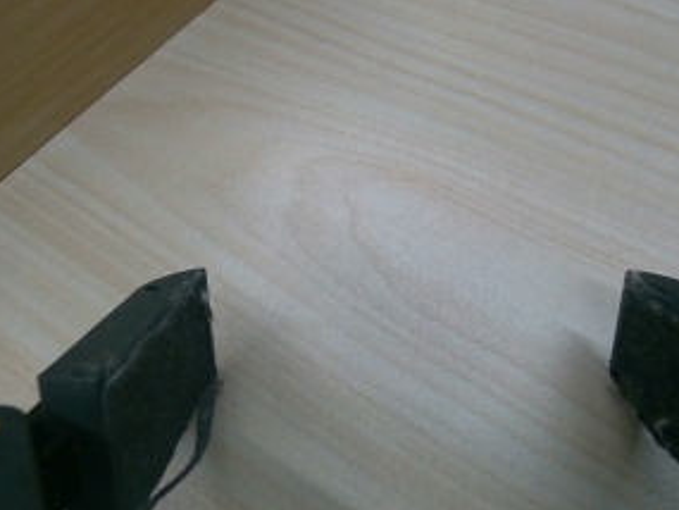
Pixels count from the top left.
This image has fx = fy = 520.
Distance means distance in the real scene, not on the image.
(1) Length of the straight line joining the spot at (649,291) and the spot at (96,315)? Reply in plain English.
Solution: The distance separating the spot at (649,291) and the spot at (96,315) is roughly 105 mm.
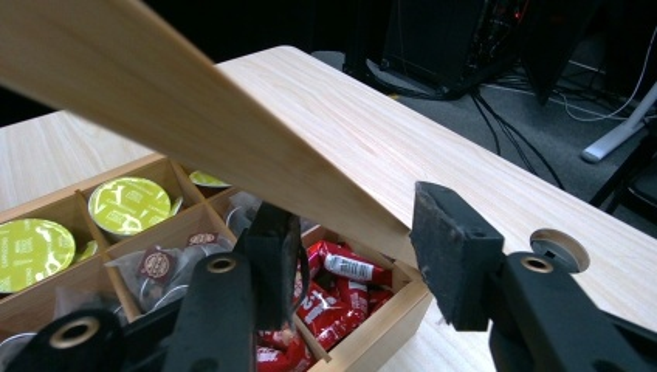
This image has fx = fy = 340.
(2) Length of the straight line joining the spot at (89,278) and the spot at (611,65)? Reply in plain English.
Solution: The distance separating the spot at (89,278) and the spot at (611,65) is roughly 2278 mm.
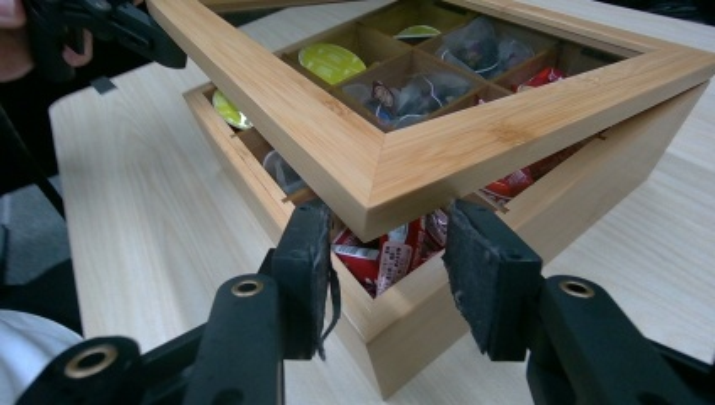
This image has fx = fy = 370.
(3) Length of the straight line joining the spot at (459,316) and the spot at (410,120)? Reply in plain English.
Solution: The distance separating the spot at (459,316) and the spot at (410,120) is roughly 116 mm.
